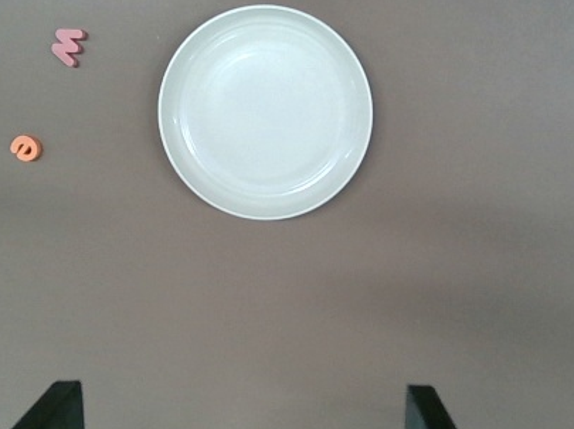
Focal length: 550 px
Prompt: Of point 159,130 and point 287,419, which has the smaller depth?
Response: Pretty sure it's point 159,130.

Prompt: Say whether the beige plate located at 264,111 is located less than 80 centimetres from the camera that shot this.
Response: yes

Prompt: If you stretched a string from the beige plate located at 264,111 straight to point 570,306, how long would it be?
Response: Roughly 37.6 centimetres in a straight line.

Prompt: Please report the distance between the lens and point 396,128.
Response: Around 52.7 centimetres.

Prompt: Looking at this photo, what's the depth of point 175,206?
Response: About 55.6 centimetres.

